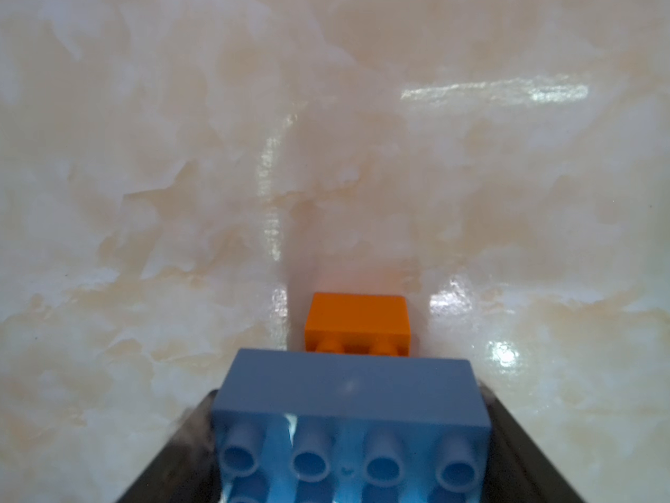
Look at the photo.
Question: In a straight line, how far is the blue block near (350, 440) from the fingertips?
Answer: about 2.1 centimetres

